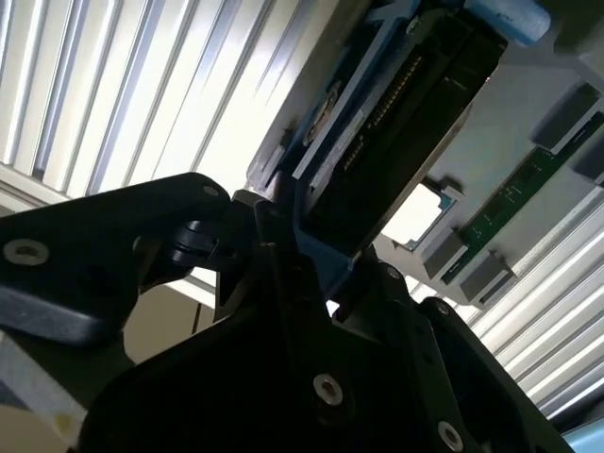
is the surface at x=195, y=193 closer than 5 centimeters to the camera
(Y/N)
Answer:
N.
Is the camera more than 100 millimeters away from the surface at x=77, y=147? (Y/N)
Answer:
Y.
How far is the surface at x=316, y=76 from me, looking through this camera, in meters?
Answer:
~0.233 meters.
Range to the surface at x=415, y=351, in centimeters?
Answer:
~8.2 centimeters.
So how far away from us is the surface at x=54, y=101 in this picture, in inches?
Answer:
~10.0 inches.
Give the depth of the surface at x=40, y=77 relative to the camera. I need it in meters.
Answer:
~0.247 meters.
